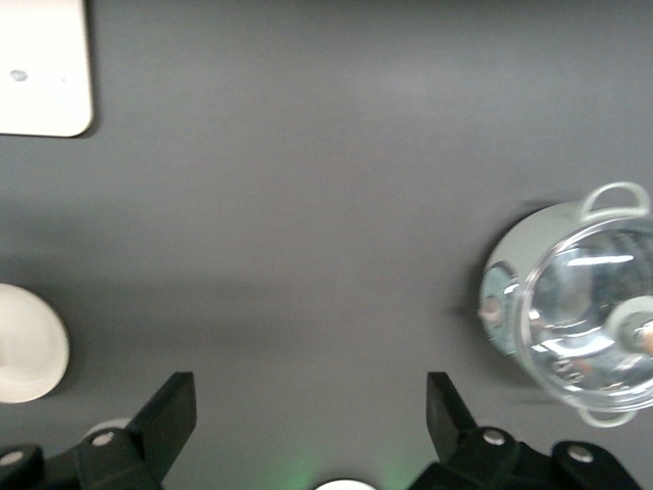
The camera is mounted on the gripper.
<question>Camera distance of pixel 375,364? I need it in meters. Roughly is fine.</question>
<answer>~0.62 m</answer>
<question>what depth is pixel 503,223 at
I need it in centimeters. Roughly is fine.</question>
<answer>~57 cm</answer>
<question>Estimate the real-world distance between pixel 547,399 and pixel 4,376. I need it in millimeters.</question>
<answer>~872 mm</answer>
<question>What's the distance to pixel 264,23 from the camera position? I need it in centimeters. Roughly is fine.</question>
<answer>~53 cm</answer>
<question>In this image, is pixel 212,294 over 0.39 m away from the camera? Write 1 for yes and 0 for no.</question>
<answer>1</answer>
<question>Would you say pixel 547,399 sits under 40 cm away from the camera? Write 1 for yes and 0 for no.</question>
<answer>0</answer>
